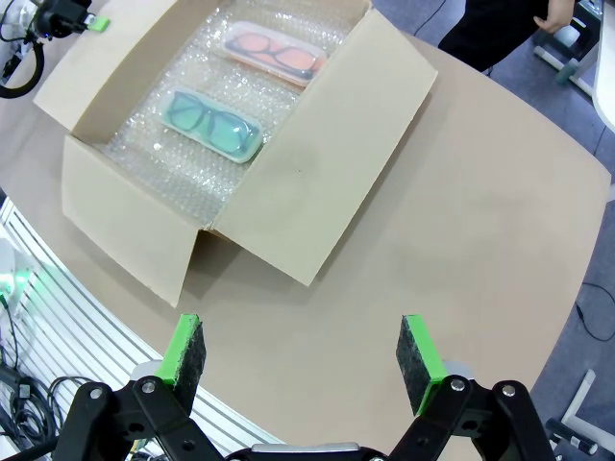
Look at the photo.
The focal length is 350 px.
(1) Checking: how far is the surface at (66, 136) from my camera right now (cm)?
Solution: ~37.3 centimeters
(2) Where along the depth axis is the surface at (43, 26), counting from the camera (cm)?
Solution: ~37.3 centimeters
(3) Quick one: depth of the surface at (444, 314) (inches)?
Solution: ~16.0 inches
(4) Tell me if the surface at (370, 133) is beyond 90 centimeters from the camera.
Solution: nope
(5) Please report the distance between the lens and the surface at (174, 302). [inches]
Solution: ~15.5 inches
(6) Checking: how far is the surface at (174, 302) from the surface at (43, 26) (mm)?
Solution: ~509 millimeters
